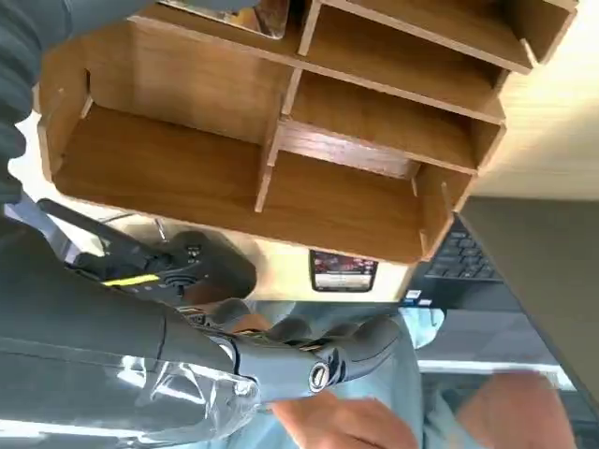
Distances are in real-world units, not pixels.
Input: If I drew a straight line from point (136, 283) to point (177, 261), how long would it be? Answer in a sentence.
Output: The actual distance between point (136, 283) and point (177, 261) is close to 66 millimeters.
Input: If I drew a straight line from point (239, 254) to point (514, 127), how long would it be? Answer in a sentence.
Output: The actual distance between point (239, 254) and point (514, 127) is close to 319 millimeters.
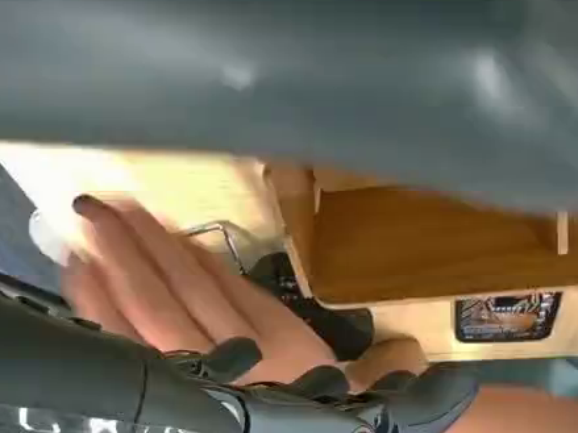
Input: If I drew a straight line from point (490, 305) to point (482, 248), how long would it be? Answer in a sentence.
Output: The actual distance between point (490, 305) and point (482, 248) is close to 255 millimeters.
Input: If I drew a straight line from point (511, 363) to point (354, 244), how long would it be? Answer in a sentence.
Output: The actual distance between point (511, 363) and point (354, 244) is close to 383 millimeters.
